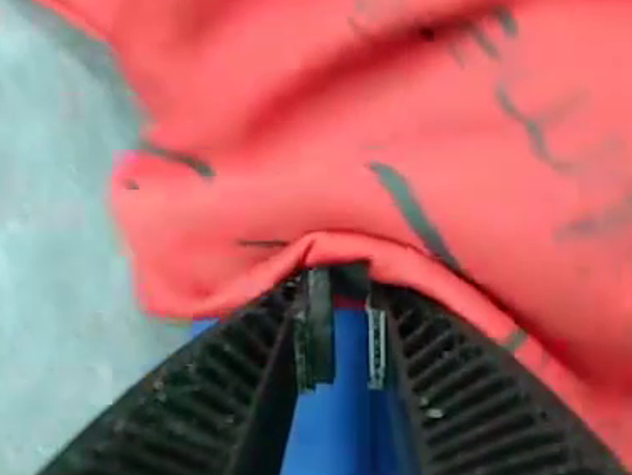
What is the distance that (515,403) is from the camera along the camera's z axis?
0.096 metres

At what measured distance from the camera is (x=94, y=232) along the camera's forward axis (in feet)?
0.563

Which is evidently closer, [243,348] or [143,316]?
[243,348]

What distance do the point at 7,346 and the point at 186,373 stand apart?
81mm

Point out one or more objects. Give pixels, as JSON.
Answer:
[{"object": "red shirt", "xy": [513, 26]}]

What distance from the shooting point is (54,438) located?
16.9 cm

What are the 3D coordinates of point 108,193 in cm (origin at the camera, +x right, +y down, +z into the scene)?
(-4.6, -1.0, 17.2)

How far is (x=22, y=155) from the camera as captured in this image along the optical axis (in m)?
0.173

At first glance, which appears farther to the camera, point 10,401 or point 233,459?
point 10,401

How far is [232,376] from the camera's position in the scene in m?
0.105

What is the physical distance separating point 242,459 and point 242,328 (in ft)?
0.081

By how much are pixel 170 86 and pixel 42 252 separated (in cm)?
4.7

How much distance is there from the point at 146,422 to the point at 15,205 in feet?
0.308

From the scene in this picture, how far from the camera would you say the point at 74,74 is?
175 millimetres

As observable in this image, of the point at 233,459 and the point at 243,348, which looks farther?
the point at 243,348

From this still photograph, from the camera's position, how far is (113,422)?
0.313 ft

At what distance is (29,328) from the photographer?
0.170 metres

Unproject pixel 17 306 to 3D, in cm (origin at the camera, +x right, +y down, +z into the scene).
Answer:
(-6.4, 1.4, 17.1)
